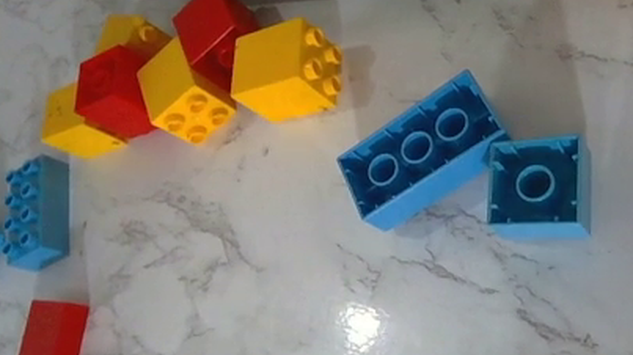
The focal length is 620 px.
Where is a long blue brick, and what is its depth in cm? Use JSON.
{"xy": [36, 226], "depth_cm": 35.6}
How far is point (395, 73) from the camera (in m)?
0.282
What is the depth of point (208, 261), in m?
0.307
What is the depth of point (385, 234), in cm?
26.0
